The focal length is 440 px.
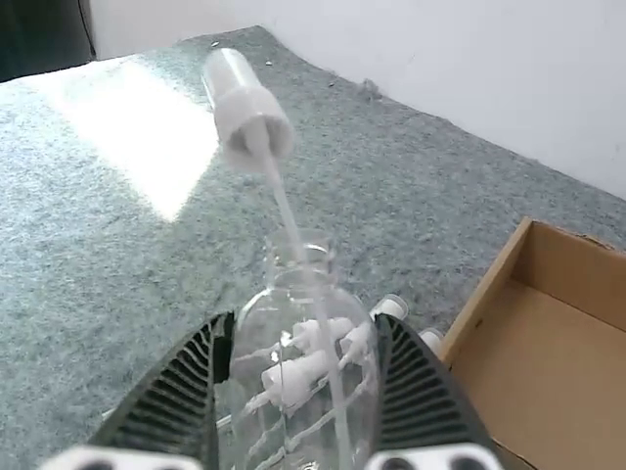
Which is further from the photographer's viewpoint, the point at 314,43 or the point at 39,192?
the point at 314,43

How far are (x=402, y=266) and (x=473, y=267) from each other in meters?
0.067

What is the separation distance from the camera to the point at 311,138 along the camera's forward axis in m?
0.530

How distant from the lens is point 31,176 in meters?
0.413

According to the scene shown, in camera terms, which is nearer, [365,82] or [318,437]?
[318,437]

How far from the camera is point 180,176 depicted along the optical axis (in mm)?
423

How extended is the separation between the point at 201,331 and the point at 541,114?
0.511 meters

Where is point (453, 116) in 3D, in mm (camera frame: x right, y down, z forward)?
(175, -159, 588)

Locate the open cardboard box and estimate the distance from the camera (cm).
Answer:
(562, 313), 34.5 cm

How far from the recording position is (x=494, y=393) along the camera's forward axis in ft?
0.967

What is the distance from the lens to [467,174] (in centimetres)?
49.7

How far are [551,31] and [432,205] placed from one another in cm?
21.6

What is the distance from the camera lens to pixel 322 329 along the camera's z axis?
0.389 ft

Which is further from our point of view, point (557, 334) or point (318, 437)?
point (557, 334)

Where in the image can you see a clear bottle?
(293,323)

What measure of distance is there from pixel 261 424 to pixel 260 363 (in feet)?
0.054

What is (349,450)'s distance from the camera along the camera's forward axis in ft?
0.400

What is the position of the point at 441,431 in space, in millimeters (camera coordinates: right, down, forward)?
(23, 37, 83)

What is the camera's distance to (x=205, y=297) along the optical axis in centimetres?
32.1
